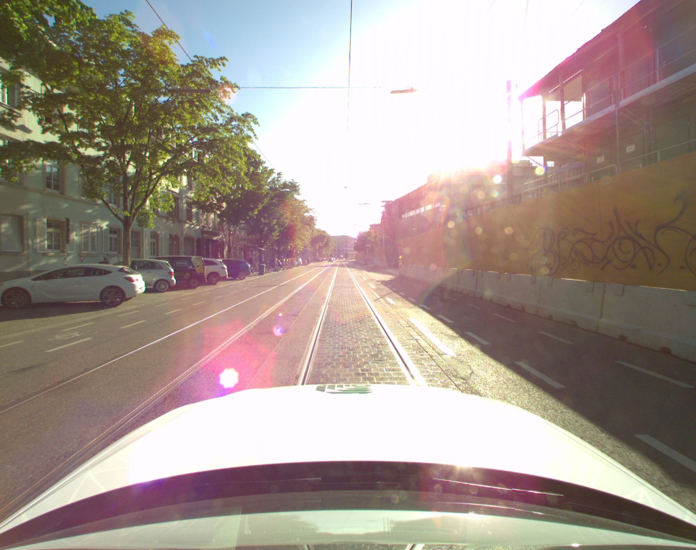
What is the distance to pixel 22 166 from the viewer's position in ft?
37.7

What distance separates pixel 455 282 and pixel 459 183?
61.5 metres

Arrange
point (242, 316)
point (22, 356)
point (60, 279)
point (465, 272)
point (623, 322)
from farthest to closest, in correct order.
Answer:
point (465, 272), point (60, 279), point (242, 316), point (623, 322), point (22, 356)

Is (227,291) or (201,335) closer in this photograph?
(201,335)

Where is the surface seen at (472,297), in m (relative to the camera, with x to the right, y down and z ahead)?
(4.70, 0.83, 13.04)

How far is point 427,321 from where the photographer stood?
7907mm

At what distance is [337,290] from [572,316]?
9.96m

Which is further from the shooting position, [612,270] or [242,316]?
[242,316]

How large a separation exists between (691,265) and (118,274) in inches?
589

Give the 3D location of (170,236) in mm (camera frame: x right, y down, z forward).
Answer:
(-14880, -3177, 27837)

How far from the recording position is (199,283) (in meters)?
19.2

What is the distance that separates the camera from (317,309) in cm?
992

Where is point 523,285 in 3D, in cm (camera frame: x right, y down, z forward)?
(489, 27, 966)

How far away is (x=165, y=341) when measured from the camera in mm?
6322

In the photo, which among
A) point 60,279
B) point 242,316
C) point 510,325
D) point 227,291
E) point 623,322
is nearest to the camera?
point 623,322

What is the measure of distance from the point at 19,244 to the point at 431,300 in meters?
17.6

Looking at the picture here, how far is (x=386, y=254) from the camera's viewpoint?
4700 cm

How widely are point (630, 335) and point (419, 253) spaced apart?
16171 mm

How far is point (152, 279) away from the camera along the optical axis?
16005mm

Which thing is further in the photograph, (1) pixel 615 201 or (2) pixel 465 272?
(2) pixel 465 272

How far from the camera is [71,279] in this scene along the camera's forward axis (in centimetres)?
1136

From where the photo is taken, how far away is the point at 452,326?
7.50 metres

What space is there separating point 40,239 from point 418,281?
20.0m
